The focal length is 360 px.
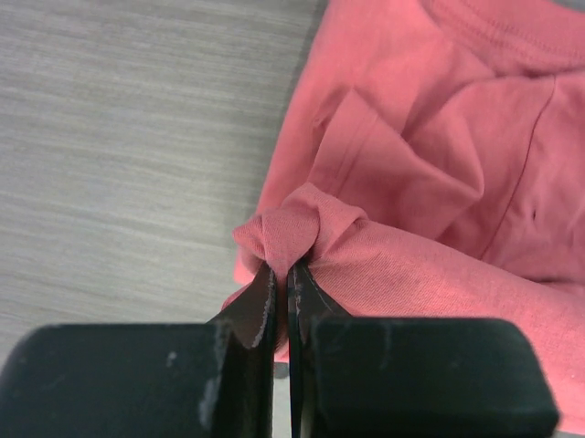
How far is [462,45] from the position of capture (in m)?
0.195

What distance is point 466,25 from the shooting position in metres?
0.192

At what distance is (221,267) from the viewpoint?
0.264 m

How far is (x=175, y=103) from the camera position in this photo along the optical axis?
227 millimetres

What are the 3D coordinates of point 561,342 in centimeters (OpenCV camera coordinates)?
(11.0, 5.0, 14.5)

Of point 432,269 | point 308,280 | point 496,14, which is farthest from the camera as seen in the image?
point 496,14

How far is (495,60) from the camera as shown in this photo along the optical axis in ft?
0.646

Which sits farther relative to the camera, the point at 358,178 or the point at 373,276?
the point at 358,178

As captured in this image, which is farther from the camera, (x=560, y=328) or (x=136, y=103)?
(x=136, y=103)

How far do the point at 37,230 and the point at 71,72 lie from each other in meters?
0.123

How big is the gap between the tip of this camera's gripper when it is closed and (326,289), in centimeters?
2.0

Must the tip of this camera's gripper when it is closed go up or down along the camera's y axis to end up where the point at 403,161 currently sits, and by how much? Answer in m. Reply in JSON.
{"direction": "up", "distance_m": 0.052}

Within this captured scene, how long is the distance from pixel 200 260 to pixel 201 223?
30 millimetres

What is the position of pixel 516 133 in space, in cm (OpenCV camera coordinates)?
(12.7, -5.0, 20.2)

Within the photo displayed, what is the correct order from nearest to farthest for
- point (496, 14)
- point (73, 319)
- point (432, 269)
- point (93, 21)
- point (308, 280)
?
point (308, 280), point (432, 269), point (496, 14), point (93, 21), point (73, 319)

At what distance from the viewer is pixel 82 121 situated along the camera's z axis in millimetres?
238

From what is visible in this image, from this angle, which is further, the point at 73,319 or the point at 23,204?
the point at 73,319

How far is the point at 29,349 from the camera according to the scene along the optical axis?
0.032m

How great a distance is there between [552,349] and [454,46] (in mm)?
157

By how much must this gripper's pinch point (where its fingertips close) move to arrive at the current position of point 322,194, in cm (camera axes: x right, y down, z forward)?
(1.5, -2.9, 0.1)

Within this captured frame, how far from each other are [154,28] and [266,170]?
0.108 m

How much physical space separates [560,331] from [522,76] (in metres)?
0.139

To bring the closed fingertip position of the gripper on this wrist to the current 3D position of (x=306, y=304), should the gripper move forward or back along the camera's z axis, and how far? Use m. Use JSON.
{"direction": "back", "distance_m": 0.056}

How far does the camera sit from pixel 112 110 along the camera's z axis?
0.233 meters

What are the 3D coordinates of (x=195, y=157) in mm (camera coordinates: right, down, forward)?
(-65, -42, 237)

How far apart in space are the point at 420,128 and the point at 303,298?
14.9 centimetres

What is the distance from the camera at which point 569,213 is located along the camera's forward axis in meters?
0.211
